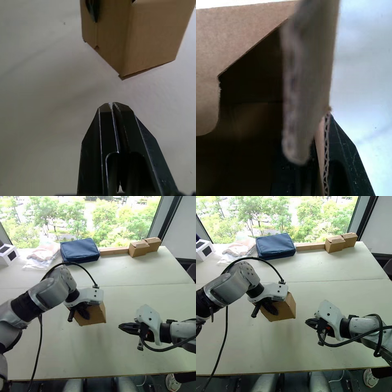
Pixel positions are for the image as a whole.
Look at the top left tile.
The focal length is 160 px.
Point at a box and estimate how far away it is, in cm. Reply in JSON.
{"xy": [138, 33], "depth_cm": 15.8}
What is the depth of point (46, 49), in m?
0.23
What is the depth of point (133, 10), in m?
0.14
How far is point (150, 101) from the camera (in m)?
0.20
